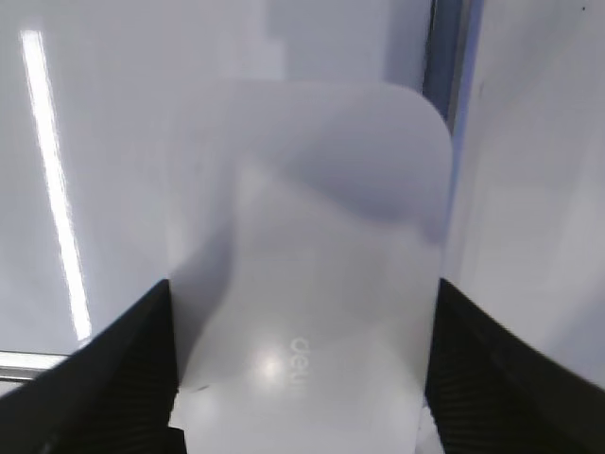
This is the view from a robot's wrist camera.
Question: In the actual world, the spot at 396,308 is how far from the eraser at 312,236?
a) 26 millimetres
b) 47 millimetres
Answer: a

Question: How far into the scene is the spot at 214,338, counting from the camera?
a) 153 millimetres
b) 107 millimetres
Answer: b

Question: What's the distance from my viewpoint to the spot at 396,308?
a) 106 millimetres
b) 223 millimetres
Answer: a

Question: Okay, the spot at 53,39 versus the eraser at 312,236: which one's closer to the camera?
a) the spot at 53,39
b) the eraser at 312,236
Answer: b

